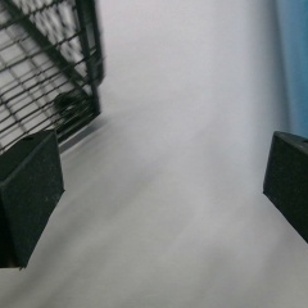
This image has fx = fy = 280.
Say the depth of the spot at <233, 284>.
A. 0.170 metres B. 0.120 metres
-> B
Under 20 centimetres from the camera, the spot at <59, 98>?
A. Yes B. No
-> A
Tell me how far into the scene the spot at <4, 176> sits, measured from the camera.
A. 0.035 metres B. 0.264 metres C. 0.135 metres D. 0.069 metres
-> D
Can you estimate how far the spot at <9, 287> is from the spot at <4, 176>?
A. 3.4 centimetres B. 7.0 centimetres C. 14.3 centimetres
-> B
